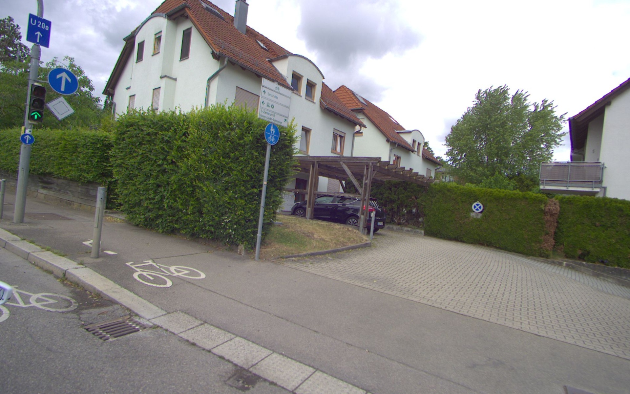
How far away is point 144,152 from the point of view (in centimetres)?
816

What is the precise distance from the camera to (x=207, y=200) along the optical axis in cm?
715

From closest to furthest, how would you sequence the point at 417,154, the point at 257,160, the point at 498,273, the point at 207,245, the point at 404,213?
the point at 257,160 → the point at 207,245 → the point at 498,273 → the point at 404,213 → the point at 417,154

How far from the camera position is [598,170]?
13.8 meters

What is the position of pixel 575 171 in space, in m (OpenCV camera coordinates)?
(11.42, -1.46, 14.29)

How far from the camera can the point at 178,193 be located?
7446 millimetres

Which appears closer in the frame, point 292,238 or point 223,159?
point 223,159

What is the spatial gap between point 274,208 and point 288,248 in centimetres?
97

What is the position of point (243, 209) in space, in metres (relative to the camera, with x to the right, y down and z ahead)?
(-1.54, 0.08, 6.80)

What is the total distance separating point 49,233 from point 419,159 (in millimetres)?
27360

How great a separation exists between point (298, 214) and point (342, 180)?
16.1 ft

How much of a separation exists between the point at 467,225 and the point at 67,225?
14.2 m

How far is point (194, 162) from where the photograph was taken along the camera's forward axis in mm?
7153

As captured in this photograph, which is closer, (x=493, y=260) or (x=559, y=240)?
(x=493, y=260)

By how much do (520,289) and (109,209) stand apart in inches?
473

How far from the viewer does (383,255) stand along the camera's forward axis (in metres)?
8.95

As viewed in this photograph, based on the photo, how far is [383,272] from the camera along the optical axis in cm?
708

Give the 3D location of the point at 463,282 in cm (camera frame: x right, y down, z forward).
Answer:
(311, 156, 687)

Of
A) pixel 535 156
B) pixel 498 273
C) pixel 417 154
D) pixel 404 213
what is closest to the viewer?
pixel 498 273

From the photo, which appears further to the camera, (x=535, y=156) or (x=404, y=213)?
(x=535, y=156)

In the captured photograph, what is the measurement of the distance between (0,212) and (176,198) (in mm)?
5627

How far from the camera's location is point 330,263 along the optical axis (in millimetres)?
7432

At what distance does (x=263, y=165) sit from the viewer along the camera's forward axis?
6929 mm
